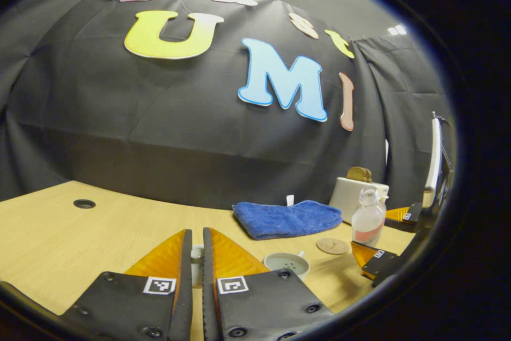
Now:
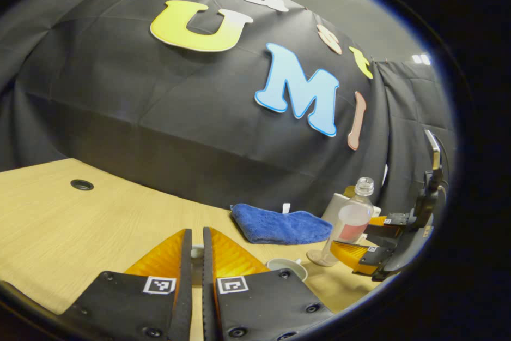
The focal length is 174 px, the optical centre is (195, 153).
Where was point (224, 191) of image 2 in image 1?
[224, 193]
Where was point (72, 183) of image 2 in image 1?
[75, 203]
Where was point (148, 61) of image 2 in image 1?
[128, 76]
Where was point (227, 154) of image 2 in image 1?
[220, 156]
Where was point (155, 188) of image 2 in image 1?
[156, 198]
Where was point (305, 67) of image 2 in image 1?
[284, 57]
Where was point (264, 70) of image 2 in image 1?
[243, 67]
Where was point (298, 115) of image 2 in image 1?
[285, 105]
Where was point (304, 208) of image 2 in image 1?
[309, 197]
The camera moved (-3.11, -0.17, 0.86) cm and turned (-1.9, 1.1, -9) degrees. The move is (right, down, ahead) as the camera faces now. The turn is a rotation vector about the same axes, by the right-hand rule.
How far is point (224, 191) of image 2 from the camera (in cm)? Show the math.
Same point in image 1: (224, 193)
Lens distortion: too large to triangulate
Estimated depth ≈ 52.9 cm
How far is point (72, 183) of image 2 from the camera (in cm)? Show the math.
Same point in image 1: (75, 203)
Lens distortion: too large to triangulate
Estimated depth ≈ 33.8 cm
